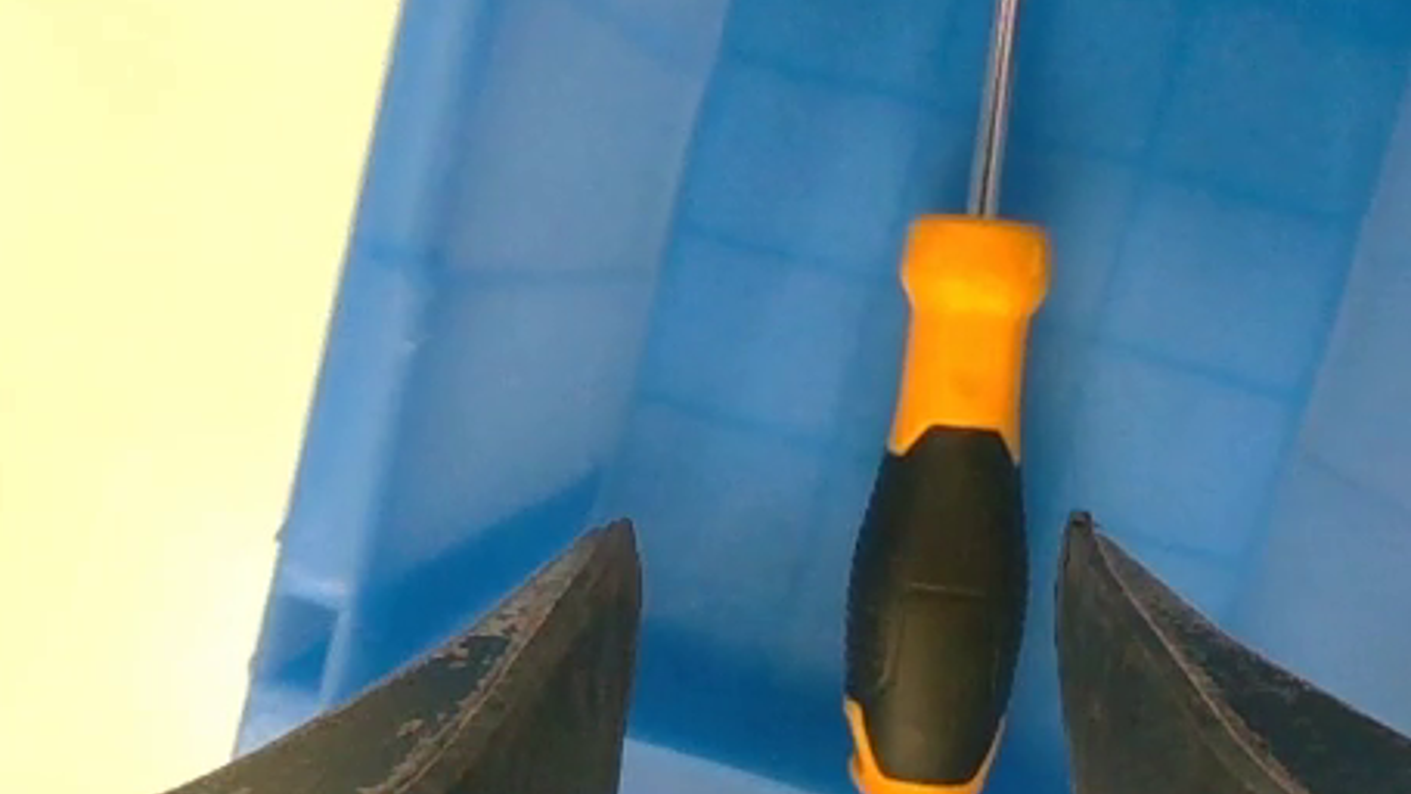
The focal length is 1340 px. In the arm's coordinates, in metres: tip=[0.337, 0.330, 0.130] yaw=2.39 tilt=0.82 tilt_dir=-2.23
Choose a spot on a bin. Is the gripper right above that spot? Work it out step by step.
Bin: at (525, 200)
Spot straight below the gripper: (892, 476)
Error right in the image ≈ -0.044 m
Error up in the image ≈ 0.043 m
Image right, in the arm's axes = (cos(yaw), sin(yaw)) = (cos(2.39), sin(2.39)) = (-0.731, 0.683)
Image up, in the arm's axes = (-sin(yaw), cos(yaw)) = (-0.683, -0.731)
Move = error right · image right + error up · image up = -0.044 · (-0.731, 0.683) + 0.043 · (-0.683, -0.731) = (0.003, -0.061) m
New position = tip + move = (0.337, 0.330) + (0.003, -0.061) = (0.340, 0.269) m
Distance to move = √(0.003² + (-0.061)²) = 0.061 m
Lined up (within 0.02 m)? 0.061 ≥ 0.02, so no
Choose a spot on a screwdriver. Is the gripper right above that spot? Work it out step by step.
Screwdriver: at (972, 333)
Spot straight below the gripper: (892, 476)
Error right in the image ≈ 0.014 m
Error up in the image ≈ 0.025 m
Image right, in the arm's axes = (cos(yaw), sin(yaw)) = (cos(2.39), sin(2.39)) = (-0.731, 0.683)
Image up, in the arm's axes = (-sin(yaw), cos(yaw)) = (-0.683, -0.731)
Move = error right · image right + error up · image up = 0.014 · (-0.731, 0.683) + 0.025 · (-0.683, -0.731) = (-0.027, -0.009) m
New position = tip + move = (0.337, 0.330) + (-0.027, -0.009) = (0.310, 0.321) m
Distance to move = √((-0.027)² + (-0.009)²) = 0.028 m
Lined up (within 0.02 m)? 0.028 ≥ 0.02, so no
